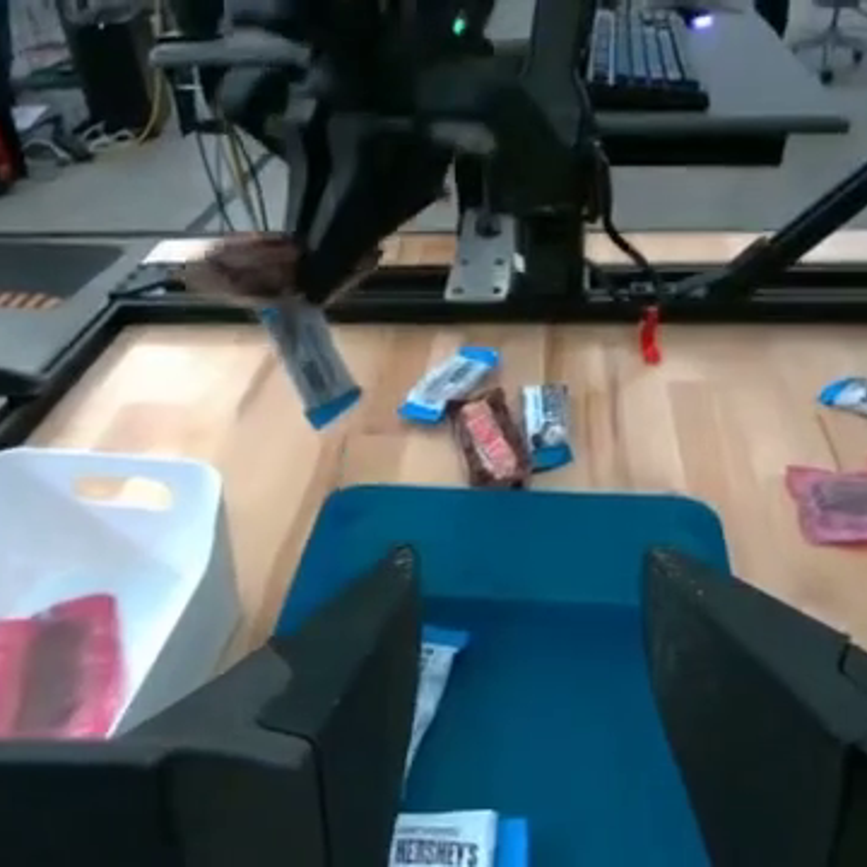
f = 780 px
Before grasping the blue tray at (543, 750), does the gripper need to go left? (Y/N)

N

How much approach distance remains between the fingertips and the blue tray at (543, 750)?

17.3 centimetres

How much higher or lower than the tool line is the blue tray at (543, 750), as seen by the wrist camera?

down: 18.4 centimetres

